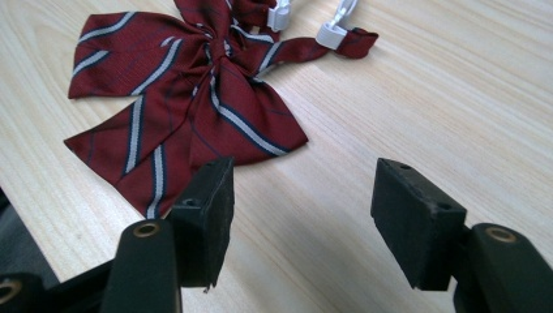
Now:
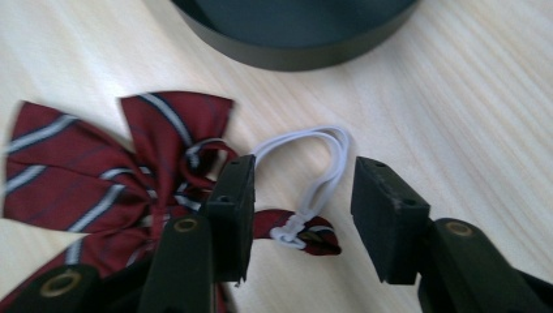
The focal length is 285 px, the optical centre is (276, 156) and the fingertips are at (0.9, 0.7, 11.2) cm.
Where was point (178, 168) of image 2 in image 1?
[229, 13]
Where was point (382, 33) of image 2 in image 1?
out of view
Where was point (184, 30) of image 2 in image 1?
out of view
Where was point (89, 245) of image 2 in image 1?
[152, 97]
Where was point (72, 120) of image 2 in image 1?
[133, 13]
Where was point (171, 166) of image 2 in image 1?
[226, 13]
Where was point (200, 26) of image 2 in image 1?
out of view
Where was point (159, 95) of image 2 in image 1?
out of view
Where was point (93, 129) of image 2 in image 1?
[154, 14]
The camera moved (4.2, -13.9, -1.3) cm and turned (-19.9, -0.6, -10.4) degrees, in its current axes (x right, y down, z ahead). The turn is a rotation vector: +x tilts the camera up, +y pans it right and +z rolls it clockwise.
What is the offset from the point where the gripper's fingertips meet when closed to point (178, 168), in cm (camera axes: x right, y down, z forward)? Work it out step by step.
Same point in image 1: (229, 13)
Lens distortion: small
Without the rotation = (229, 13) rotated by (19.9, 0.6, 10.4) degrees = (264, -153)
Parallax in y = -153 - 168 = -321 px
Pixels from centre = -153 - 156 = -309 px
Depth = (focal length · move down - pixels from centre · move ahead) / parallax = (285 · (-13.9) - (-309) · (-1.3)) / (-321) = (-3961.5 - 401.7) / (-321) = -4363.2 / (-321) = 13.6 cm
Right of the camera = (x - centre x) · depth / focal length = (178 - 276) · 13.6 / 285 = -4.7 cm
Down from the camera = (y - centre y) · depth / focal length = (168 - 156) · 13.6 / 285 = 0.6 cm
From the fingertips = (right, down, depth) - fingertips = (-4.7, 0.6, 13.6) - (0.9, 0.7, 11.2) = (-5.6, -0.1, 2.4) cm
Would closing now pinch that exact spot? no
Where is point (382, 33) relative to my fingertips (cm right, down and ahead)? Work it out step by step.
Same point in image 1: out of view, so can't triangulate
Estimated depth ≈ 12.9 cm
Right of the camera = (x - centre x) · depth / focal length = (382 - 276) · 12.9 / 285 = 4.8 cm
Down from the camera = (y - centre y) · depth / focal length = (33 - 156) · 12.9 / 285 = -5.6 cm
From the fingertips = (right, down, depth) - fingertips = (4.8, -5.6, 12.9) - (0.9, 0.7, 11.2) = (3.9, -6.3, 1.7) cm
Would closing now pinch that exact spot? no
